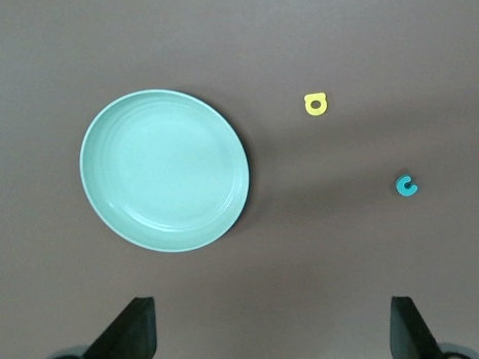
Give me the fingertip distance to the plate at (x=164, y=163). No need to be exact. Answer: About 14 in
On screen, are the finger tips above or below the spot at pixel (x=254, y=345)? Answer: Above
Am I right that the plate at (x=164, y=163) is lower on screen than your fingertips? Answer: No
